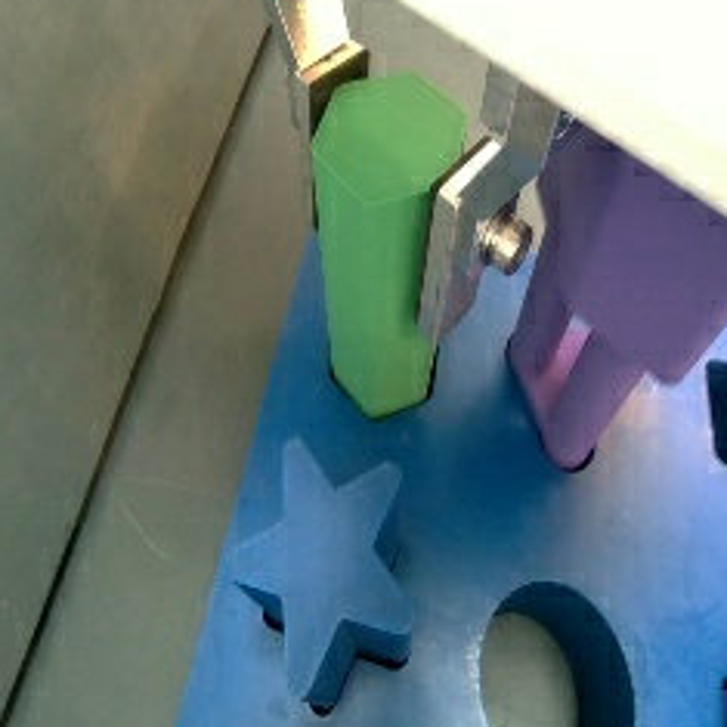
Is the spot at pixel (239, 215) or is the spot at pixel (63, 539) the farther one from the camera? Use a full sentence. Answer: Of the pair the spot at pixel (239, 215) and the spot at pixel (63, 539), the one farther out is the spot at pixel (239, 215).
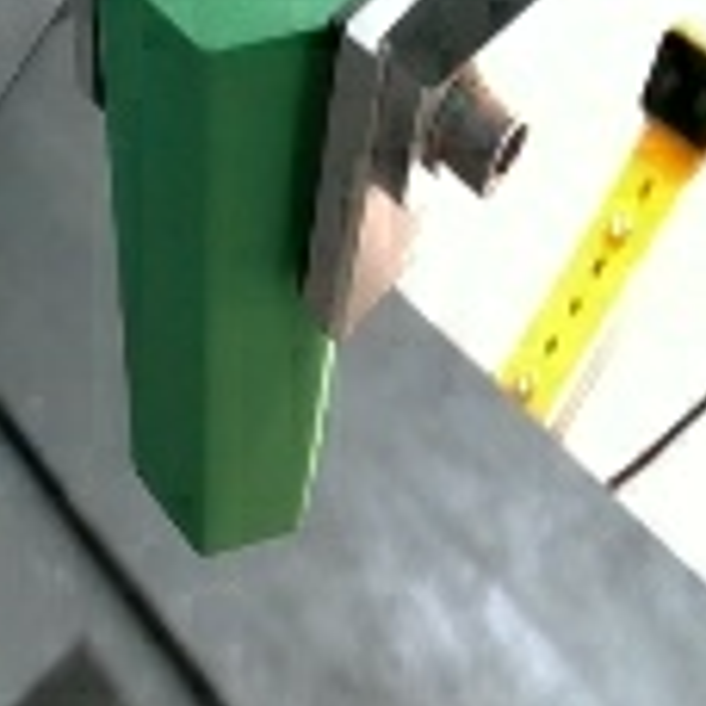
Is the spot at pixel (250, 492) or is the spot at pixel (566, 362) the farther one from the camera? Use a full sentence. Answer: Of the pair the spot at pixel (250, 492) and the spot at pixel (566, 362), the one farther out is the spot at pixel (566, 362).
